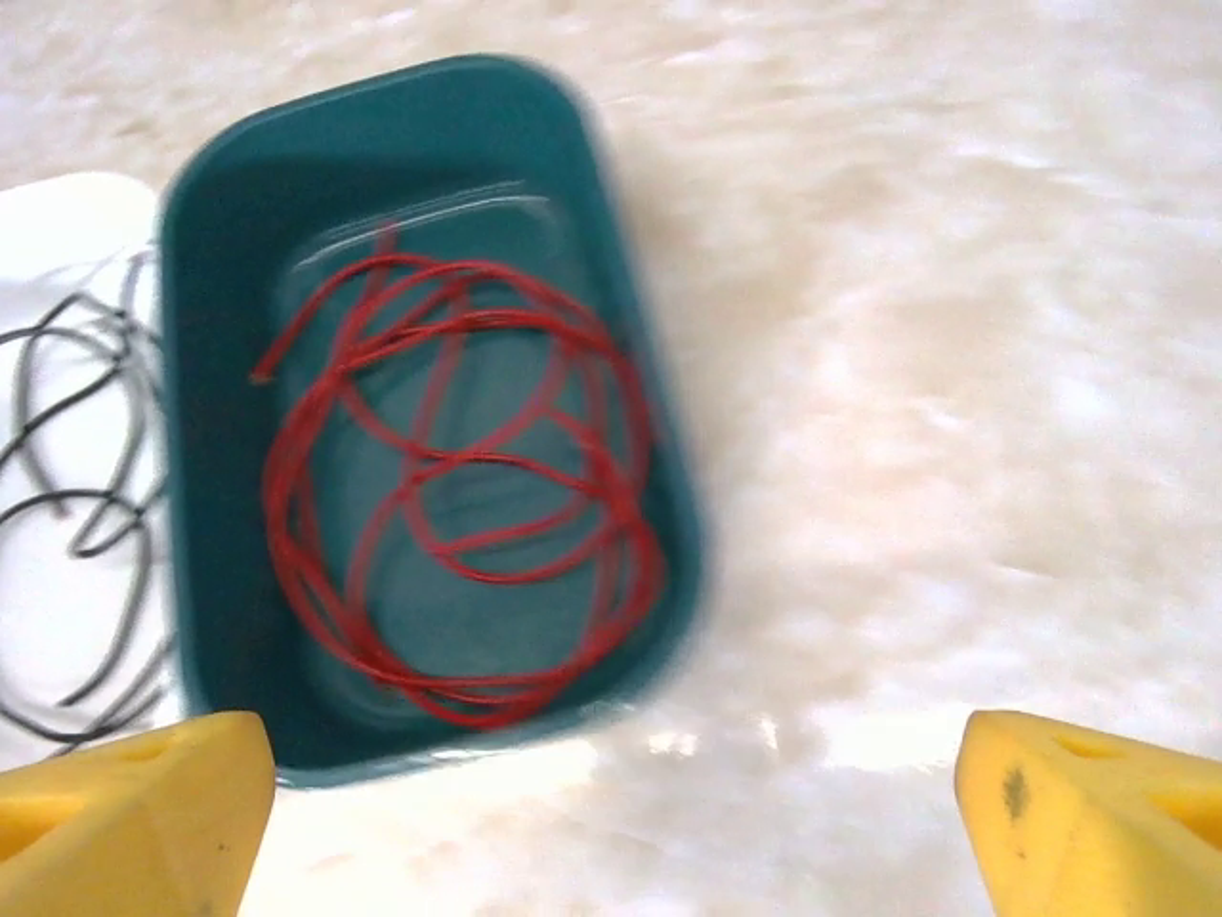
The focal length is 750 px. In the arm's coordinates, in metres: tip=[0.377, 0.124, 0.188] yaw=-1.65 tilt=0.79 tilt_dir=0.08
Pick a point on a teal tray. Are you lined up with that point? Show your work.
Teal tray: at (464, 151)
Going straight down, the gripper lands at: (695, 728)
Error right in the picture ≈ -0.086 m
Error up in the picture ≈ 0.232 m
Picture right, in the arm's axes = (cos(yaw), sin(yaw)) = (cos(-1.65), sin(-1.65)) = (-0.079, -0.997)
Picture up, in the arm's axes = (-sin(yaw), cos(yaw)) = (0.997, -0.079)
Move = error right × picture right + error up × picture up = -0.086 × (-0.079, -0.997) + 0.232 × (0.997, -0.079) = (0.238, 0.067) m
Target = tip + move = (0.377, 0.124) + (0.238, 0.067) = (0.615, 0.191) m
Distance to move = √(0.238² + 0.067²) = 0.247 m
Lined up (within 0.02 m)? 0.247 ≥ 0.02, so no
